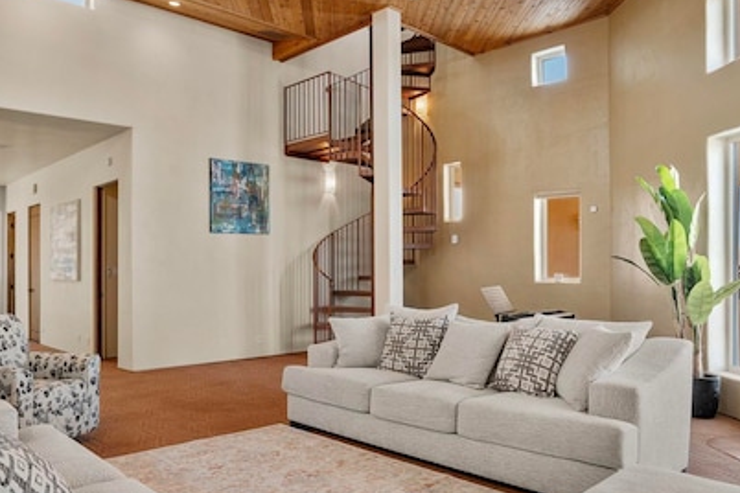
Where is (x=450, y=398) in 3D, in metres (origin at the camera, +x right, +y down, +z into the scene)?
(0.44, 0.86, 3.53)

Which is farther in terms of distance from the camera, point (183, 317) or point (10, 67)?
point (183, 317)

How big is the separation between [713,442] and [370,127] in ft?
15.5

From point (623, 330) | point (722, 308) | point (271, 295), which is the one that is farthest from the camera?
point (271, 295)

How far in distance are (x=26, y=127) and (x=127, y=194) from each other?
1.32 metres

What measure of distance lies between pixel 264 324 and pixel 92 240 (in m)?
2.50

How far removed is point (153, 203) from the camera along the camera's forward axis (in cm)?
691

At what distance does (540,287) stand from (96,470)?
702 centimetres

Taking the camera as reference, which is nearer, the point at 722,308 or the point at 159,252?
the point at 722,308

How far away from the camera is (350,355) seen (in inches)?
175

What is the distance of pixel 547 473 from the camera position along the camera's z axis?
308 cm

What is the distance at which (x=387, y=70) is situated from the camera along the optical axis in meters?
7.11

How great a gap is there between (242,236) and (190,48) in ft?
7.74

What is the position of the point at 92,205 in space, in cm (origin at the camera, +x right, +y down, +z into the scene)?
(-359, -54, 762)

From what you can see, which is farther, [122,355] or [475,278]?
[475,278]

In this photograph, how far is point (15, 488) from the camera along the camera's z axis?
1197 millimetres

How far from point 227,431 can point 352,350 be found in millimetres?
1070

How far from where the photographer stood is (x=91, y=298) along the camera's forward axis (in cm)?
765

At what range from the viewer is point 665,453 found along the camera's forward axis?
332 cm

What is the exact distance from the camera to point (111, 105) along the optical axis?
21.5 feet

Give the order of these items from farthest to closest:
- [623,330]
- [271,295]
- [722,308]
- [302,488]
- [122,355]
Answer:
[271,295] > [122,355] > [722,308] > [623,330] > [302,488]

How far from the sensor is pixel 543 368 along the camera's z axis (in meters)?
3.56

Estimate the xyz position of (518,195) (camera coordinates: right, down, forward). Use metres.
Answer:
(1.92, -0.65, 8.57)
